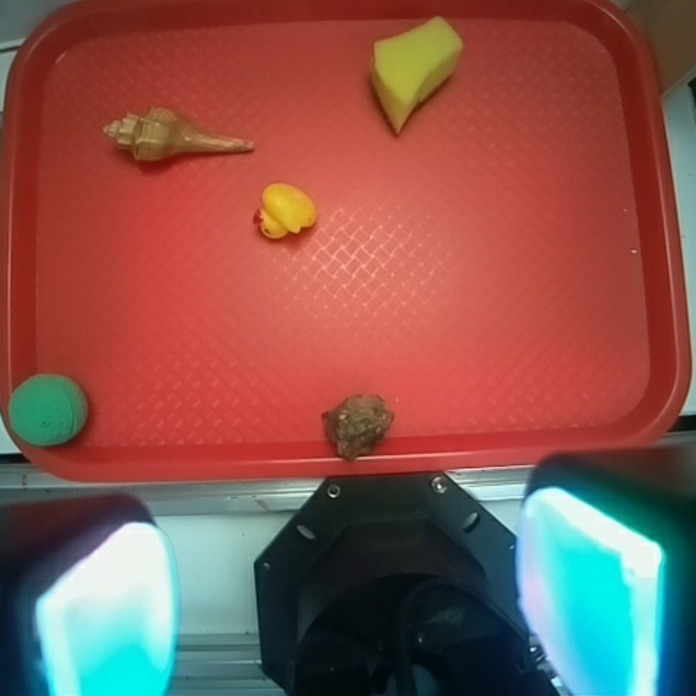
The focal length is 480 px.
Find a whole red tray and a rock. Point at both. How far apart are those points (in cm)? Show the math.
Whole red tray: pixel (348, 461), depth: about 26.3 cm
Rock: pixel (357, 425), depth: about 25.1 cm
Gap across the image: about 2.2 cm
Depth gap = 26.3 - 25.1 = 1.2 cm
Distance = sqrt(gap across the image^2 + depth gap^2) = sqrt(2.2^2 + 1.2^2) = 2.5 cm
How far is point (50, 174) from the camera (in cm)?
28.1
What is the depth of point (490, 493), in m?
0.279
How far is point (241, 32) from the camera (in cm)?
28.7
